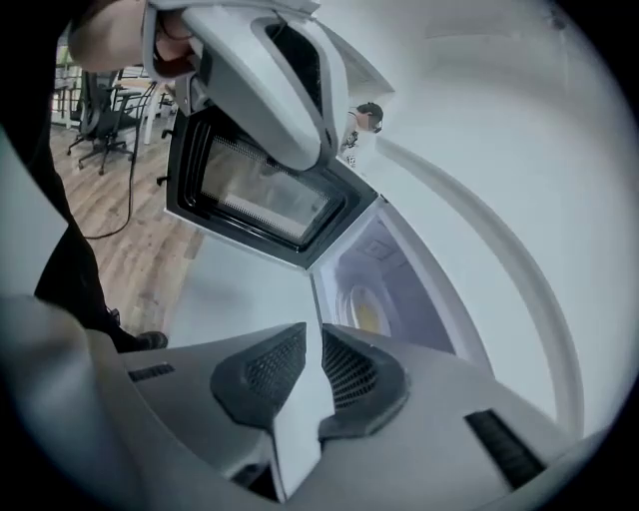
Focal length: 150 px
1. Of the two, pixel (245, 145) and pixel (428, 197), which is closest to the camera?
Pixel (245, 145) is closer to the camera.
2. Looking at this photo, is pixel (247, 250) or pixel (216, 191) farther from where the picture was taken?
It's pixel (247, 250).
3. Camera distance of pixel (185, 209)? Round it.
23 cm or so.
